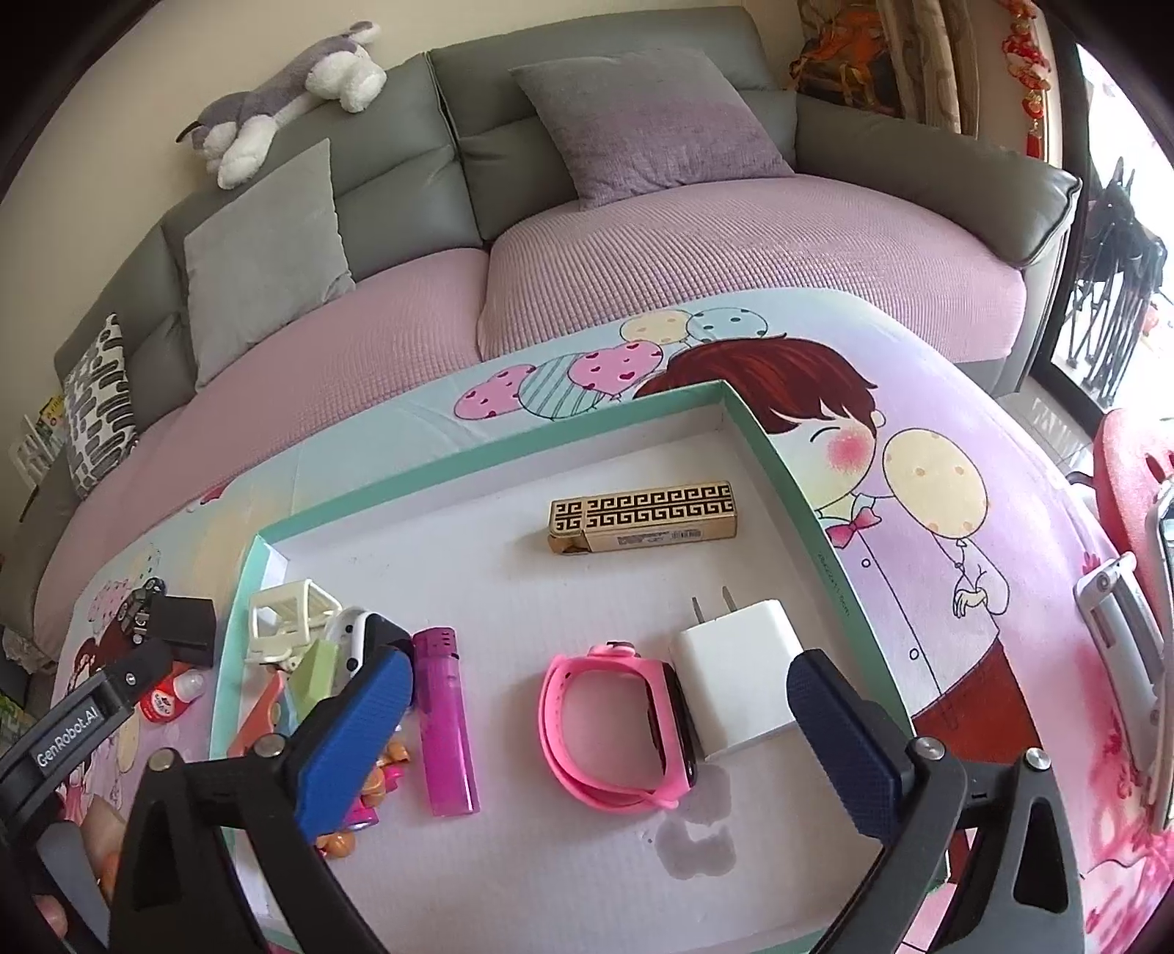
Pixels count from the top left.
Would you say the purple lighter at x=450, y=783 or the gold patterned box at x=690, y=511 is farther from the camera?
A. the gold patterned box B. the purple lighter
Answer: A.
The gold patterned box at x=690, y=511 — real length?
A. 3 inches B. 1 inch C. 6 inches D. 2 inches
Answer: A.
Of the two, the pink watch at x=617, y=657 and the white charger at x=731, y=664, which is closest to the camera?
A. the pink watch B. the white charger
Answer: B.
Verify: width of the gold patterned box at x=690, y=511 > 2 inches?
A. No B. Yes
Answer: A.
